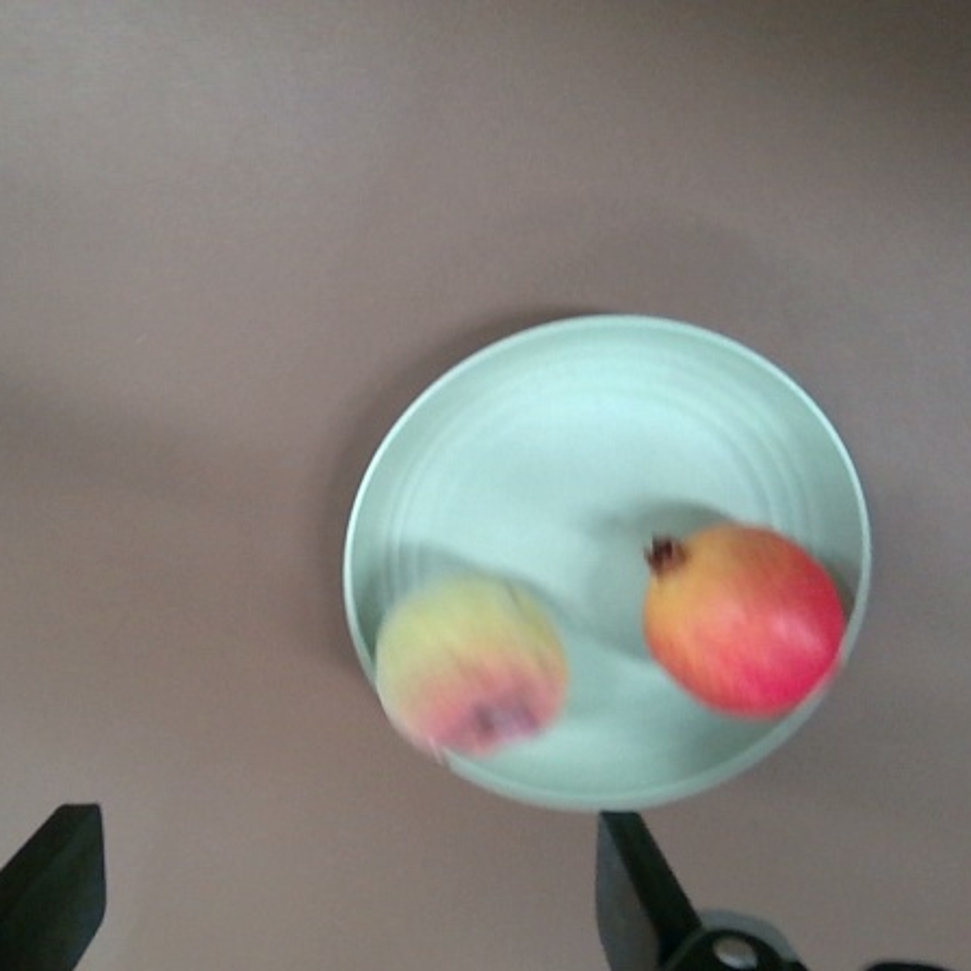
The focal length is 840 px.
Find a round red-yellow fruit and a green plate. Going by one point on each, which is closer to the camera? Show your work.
Round red-yellow fruit: at (742, 605), depth: about 32.1 cm
Green plate: at (588, 438), depth: about 36.7 cm
Compare the depths: 32.1 < 36.7
Answer: round red-yellow fruit
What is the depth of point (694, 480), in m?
0.370
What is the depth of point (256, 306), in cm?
36.4
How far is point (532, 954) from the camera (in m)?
0.450
